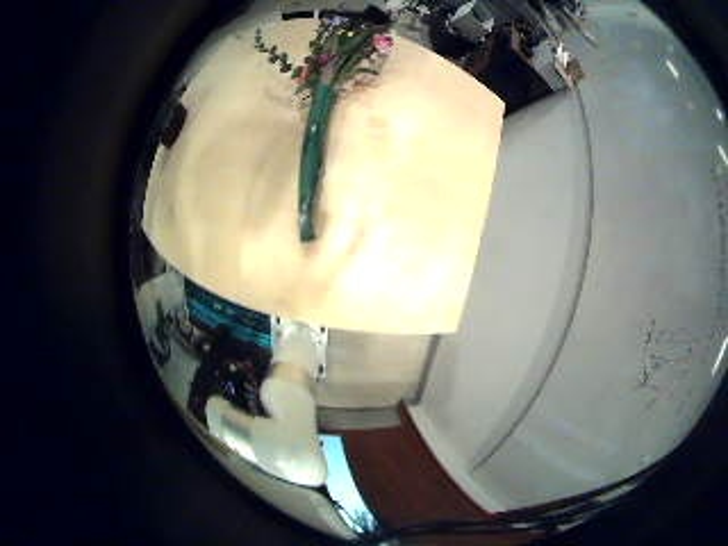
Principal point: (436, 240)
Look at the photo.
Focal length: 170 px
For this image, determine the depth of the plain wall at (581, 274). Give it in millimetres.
The camera is separated from the plain wall at (581, 274) by 551 millimetres.
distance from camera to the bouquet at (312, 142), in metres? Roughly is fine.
Measured from the camera, the bouquet at (312, 142) is 0.21 metres away.
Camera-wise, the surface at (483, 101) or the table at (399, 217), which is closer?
Between the surface at (483, 101) and the table at (399, 217), the one more in the foreground is the table at (399, 217).
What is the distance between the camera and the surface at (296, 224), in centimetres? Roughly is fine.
Relative to the camera, the surface at (296, 224) sits at a depth of 25 centimetres.
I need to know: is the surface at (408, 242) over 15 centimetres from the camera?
Yes.
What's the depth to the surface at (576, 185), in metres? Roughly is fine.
Relative to the camera, the surface at (576, 185) sits at a depth of 0.63 metres.
